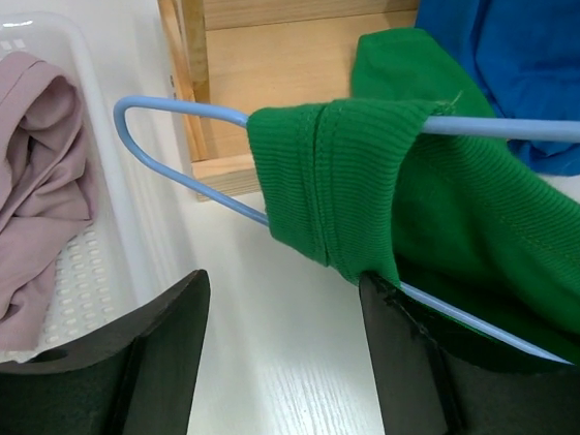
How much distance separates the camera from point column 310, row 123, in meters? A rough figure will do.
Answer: It's about 0.12m away.
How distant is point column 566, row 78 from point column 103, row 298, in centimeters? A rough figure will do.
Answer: That's roughly 52cm.
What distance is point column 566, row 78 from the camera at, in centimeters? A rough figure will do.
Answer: Its depth is about 44cm.
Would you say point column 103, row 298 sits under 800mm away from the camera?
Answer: yes
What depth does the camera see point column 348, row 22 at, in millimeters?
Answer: Close to 526mm.
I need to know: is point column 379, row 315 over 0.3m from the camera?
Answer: no
